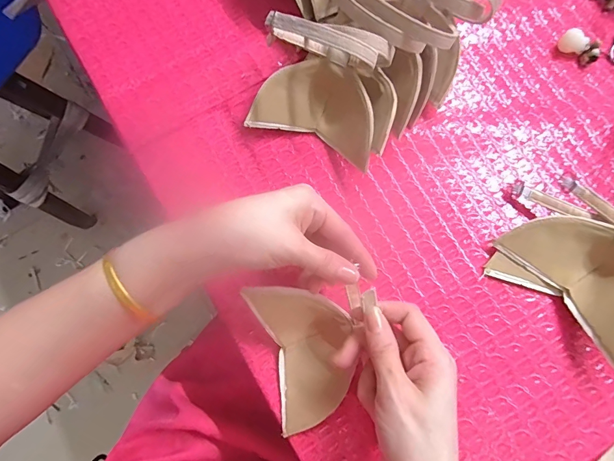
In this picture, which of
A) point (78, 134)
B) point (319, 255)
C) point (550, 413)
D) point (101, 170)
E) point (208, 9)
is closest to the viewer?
point (319, 255)

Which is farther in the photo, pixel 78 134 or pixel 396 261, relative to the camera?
pixel 78 134

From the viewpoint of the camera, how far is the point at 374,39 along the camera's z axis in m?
0.263

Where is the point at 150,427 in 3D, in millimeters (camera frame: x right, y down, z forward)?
(-165, 208, 391)

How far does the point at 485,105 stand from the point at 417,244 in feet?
0.497

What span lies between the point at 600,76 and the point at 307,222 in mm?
332

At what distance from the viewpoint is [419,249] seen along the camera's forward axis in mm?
315

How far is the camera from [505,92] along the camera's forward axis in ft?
1.142

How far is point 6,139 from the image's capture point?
1.295 metres

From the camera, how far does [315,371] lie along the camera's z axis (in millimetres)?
290

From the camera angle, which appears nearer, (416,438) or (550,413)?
(416,438)

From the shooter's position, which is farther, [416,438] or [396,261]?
[396,261]

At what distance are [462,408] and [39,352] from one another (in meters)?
0.294

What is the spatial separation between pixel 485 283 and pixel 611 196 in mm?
141

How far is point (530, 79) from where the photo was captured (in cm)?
34.9

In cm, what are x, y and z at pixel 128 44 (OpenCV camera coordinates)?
(-18.0, -18.7, 36.9)

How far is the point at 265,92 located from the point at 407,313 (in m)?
0.218

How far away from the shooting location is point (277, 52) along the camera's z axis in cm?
35.9

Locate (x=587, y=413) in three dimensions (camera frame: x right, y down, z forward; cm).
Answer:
(21.7, 14.1, 28.2)

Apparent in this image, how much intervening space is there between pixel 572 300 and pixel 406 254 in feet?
0.433

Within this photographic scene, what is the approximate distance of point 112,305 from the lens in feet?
0.720

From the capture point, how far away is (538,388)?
0.287 m

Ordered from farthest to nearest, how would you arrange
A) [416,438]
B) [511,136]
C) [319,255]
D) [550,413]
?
[511,136]
[550,413]
[319,255]
[416,438]
